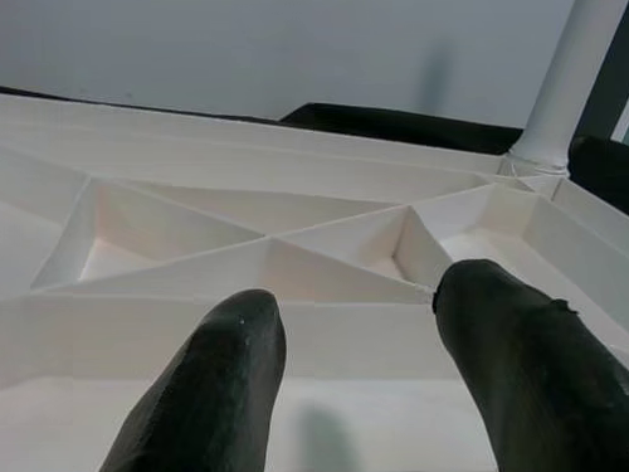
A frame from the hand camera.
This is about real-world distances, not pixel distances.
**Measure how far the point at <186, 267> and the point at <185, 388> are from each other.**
11.4 cm.

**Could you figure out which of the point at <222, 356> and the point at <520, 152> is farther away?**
The point at <520, 152>.

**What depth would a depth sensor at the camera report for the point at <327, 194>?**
30.6 cm.

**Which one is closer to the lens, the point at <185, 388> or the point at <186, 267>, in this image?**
The point at <185, 388>.

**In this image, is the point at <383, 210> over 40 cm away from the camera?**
No.

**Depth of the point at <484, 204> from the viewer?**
31.1 cm.

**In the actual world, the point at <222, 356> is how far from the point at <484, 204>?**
27.0 cm.

